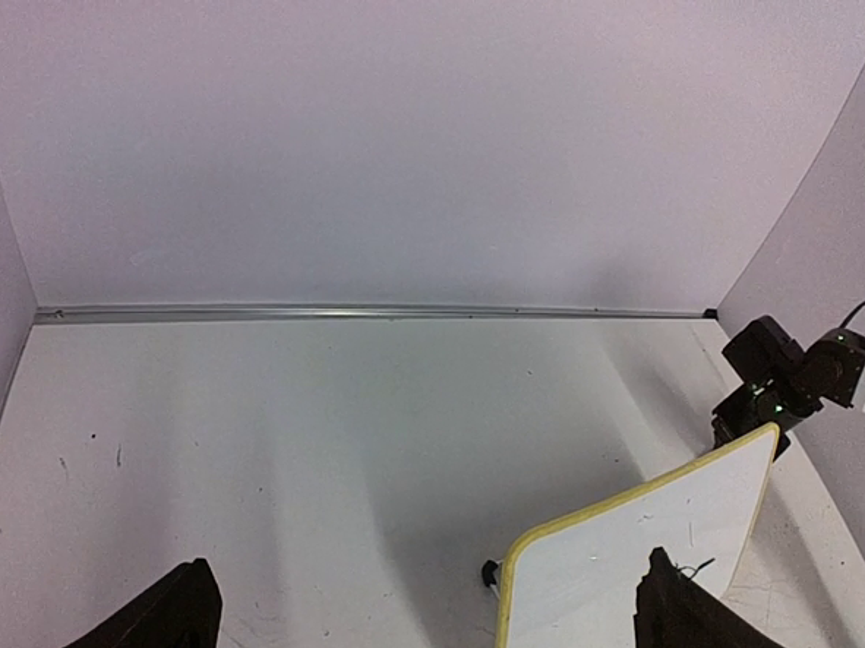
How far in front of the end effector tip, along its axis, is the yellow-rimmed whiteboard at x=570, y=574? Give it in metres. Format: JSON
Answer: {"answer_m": 0.130}
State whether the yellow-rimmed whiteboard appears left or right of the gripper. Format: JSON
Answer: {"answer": "right"}
